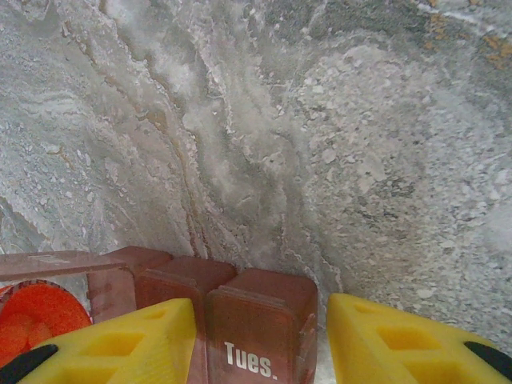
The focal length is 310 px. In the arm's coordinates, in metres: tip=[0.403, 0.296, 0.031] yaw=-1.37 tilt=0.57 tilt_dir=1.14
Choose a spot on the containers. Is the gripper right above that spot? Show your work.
Containers: at (272, 292)
Spot straight below the gripper: (260, 310)
Gap right in the picture ≈ 0.006 m
Gap up in the picture ≈ 0.008 m
Picture right, in the arm's axes = (cos(yaw), sin(yaw)) = (cos(-1.37), sin(-1.37)) = (0.199, -0.980)
Picture up, in the arm's axes = (-sin(yaw), cos(yaw)) = (0.980, 0.199)
Move = gap right × picture right + gap up × picture up = 0.006 × (0.199, -0.980) + 0.008 × (0.980, 0.199) = (0.009, -0.004) m
Target = tip + move = (0.403, 0.296) + (0.009, -0.004) = (0.412, 0.292) m
Length of the move = √(0.009² + (-0.004)²) = 0.010 m
Lined up (within 0.02 m)? 0.010 < 0.02, so yes
